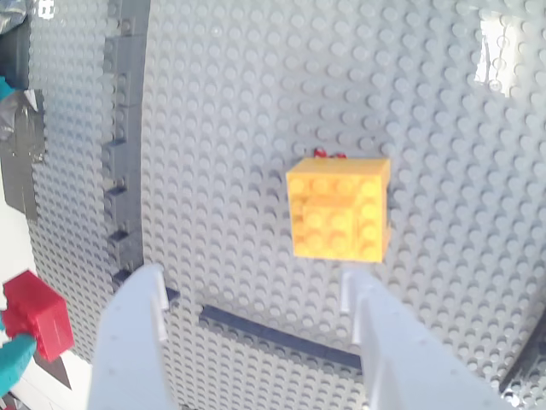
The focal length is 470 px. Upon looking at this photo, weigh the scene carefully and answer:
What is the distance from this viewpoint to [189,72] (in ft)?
0.61

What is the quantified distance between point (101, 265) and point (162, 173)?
94 mm

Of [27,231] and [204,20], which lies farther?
[27,231]

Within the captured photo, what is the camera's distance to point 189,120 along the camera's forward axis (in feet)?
0.64

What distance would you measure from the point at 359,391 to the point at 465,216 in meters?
0.11

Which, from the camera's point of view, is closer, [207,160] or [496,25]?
[496,25]

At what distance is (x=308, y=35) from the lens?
0.16 metres

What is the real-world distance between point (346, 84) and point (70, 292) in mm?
254

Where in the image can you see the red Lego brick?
(36, 311)

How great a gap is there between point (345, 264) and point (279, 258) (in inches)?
1.18

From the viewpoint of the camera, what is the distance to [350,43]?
158 mm

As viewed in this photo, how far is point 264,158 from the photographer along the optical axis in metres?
0.19

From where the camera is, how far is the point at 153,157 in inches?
8.35

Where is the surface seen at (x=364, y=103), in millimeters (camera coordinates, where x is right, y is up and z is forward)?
(23, 30, 165)

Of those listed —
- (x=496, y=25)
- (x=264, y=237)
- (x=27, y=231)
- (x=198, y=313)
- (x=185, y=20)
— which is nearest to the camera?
(x=496, y=25)

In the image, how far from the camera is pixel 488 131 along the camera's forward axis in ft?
0.49

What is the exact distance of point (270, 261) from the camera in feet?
0.68

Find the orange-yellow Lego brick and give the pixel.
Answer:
(339, 210)

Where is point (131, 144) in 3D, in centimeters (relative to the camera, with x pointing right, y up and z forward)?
(-7.8, 2.0, 20.4)
